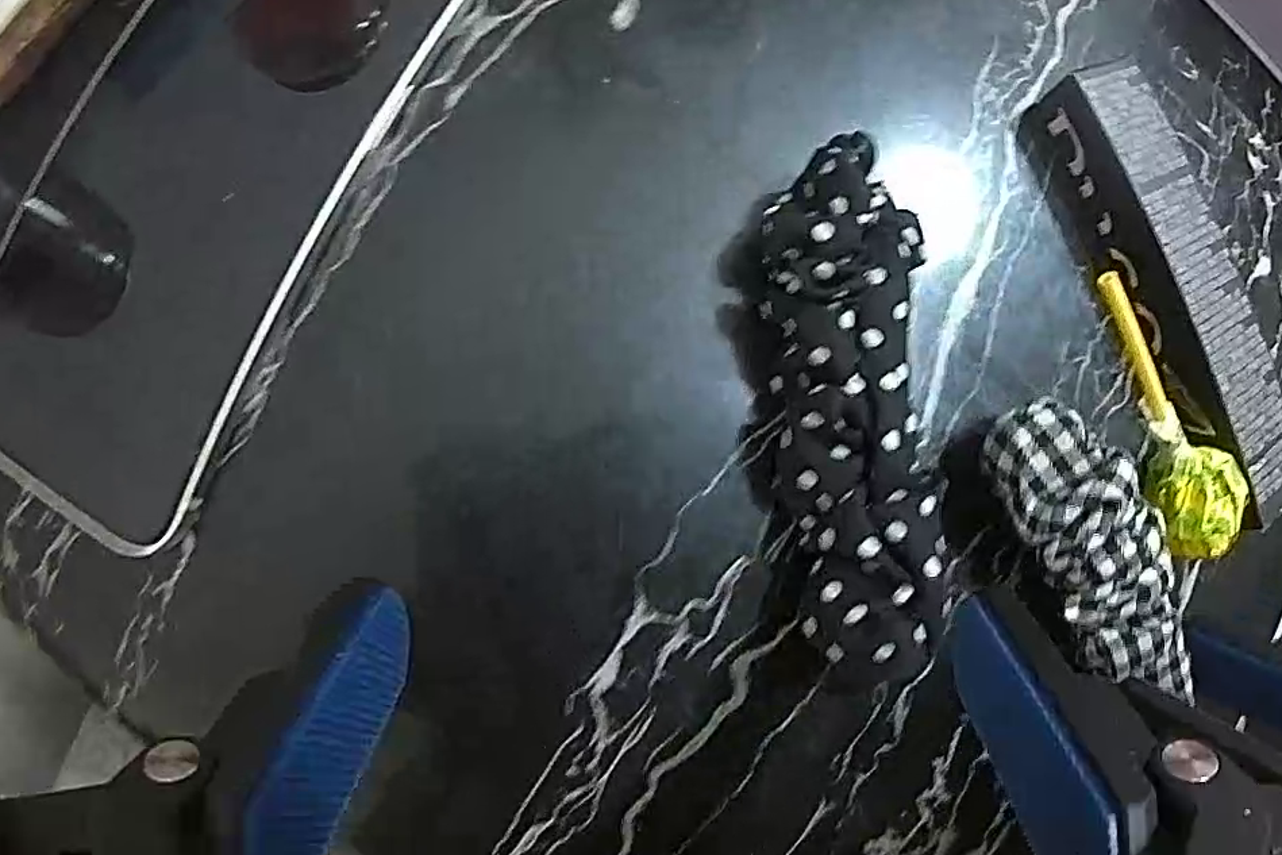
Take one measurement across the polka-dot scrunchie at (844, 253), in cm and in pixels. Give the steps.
Physical span ≈ 2.4 cm
Opposite edges: (773, 413), (908, 403)
Span in the image = sqrt((908 - 773)^2 + (413 - 403)^2) = 135 px
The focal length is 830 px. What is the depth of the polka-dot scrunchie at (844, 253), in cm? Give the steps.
Depth = focal length * physical span / span in the image = 830 * 2.4 / 135 = 14.8 cm
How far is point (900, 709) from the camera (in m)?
0.155
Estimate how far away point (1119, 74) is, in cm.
16.7
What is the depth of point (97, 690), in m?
0.131
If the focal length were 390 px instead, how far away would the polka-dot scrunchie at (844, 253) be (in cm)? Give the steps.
Depth = focal length * physical span / span in the image = 390 * 2.4 / 135 = 6.9 cm
